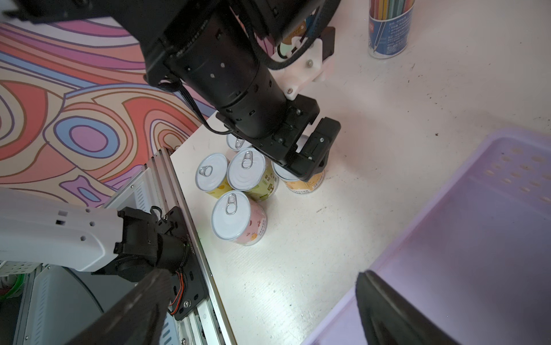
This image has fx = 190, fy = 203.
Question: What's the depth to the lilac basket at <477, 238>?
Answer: 225mm.

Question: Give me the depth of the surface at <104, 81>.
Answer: 417mm.

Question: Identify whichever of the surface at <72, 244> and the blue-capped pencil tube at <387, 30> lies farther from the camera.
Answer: The blue-capped pencil tube at <387, 30>.

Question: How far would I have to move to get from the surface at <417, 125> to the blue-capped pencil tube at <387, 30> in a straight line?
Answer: 163mm.

